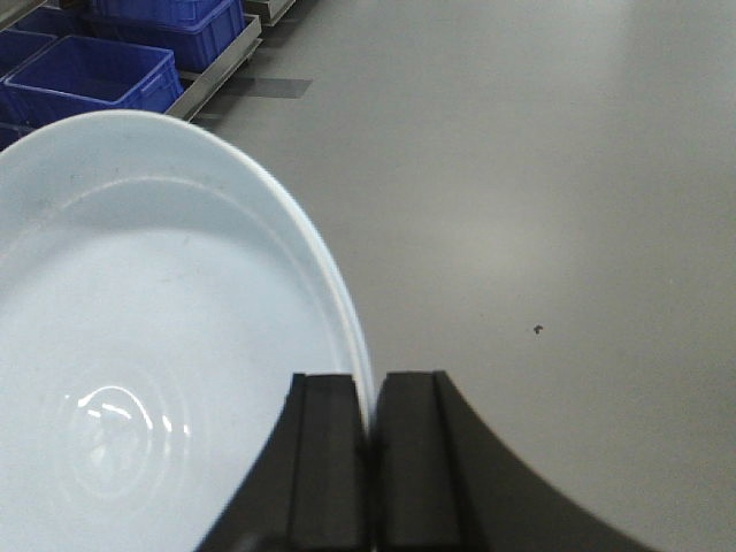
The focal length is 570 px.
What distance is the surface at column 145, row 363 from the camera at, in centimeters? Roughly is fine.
Somewhere near 16 centimeters.
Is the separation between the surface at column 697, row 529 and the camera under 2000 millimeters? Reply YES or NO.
YES
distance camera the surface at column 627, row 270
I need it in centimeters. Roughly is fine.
Approximately 130 centimeters.
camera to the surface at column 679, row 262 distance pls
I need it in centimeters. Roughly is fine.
147 centimeters, roughly.
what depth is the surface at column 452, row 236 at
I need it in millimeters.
Its depth is about 1420 millimeters.
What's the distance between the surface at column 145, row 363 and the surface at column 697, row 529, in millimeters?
My estimate is 1403 millimeters.
